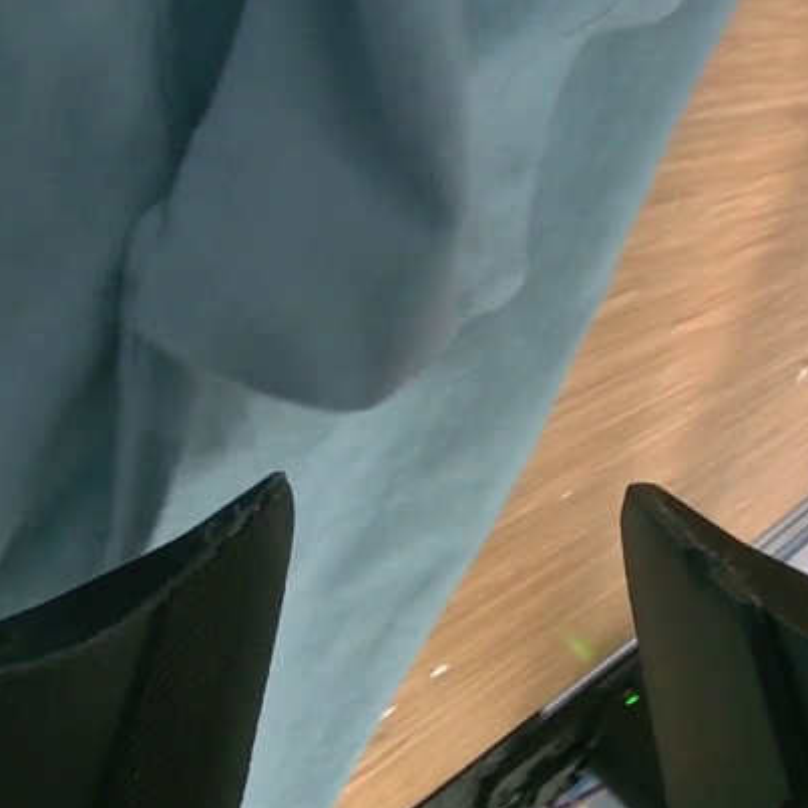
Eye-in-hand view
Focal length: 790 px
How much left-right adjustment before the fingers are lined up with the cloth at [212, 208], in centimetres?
Estimate: 3.6 cm left.
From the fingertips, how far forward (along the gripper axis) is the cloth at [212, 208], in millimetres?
The cloth at [212, 208]: 16 mm.
